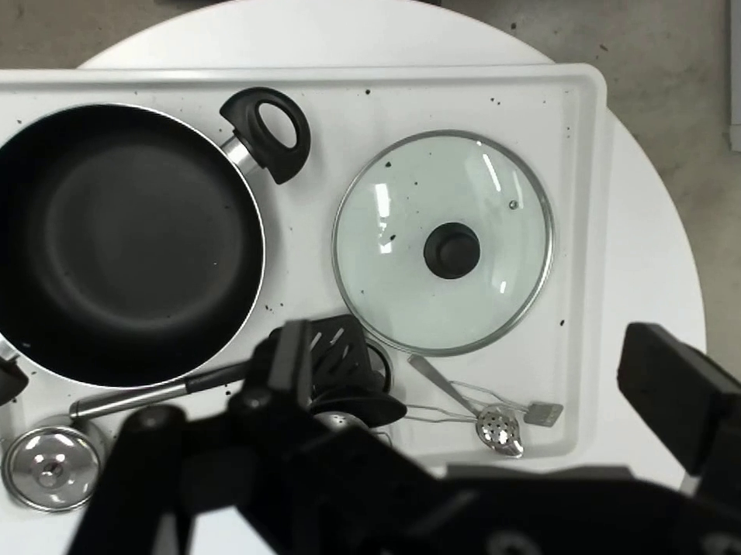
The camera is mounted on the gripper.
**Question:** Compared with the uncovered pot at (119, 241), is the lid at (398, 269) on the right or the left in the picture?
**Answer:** right

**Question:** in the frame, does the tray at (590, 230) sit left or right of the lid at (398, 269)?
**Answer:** right

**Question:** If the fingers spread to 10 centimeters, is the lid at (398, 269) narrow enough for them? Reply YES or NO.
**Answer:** NO

